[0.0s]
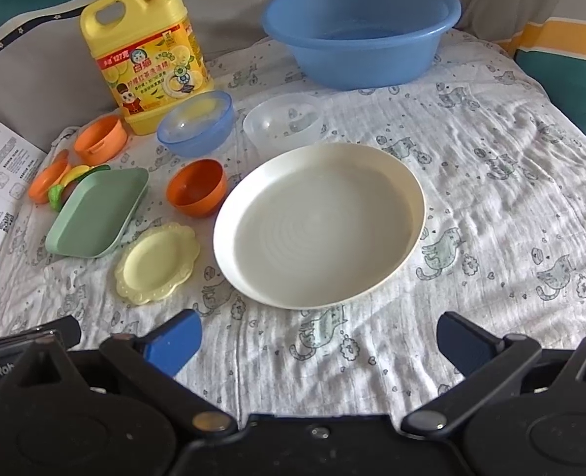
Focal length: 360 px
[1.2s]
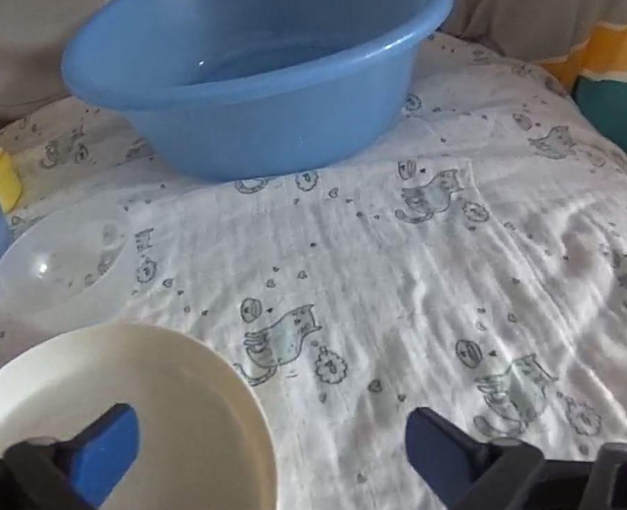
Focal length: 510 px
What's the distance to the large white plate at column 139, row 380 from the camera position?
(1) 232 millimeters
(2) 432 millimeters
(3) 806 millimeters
(1)
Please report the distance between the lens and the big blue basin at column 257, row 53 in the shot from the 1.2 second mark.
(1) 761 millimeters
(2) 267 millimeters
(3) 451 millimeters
(3)
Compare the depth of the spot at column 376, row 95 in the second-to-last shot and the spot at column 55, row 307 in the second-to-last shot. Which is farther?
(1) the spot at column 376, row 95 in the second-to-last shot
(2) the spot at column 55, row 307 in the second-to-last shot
(1)
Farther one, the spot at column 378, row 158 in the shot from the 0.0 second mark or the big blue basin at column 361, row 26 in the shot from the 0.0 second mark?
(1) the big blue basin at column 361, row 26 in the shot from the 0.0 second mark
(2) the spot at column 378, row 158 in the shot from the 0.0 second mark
(1)
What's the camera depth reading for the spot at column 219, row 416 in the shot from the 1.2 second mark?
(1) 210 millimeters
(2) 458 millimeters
(1)
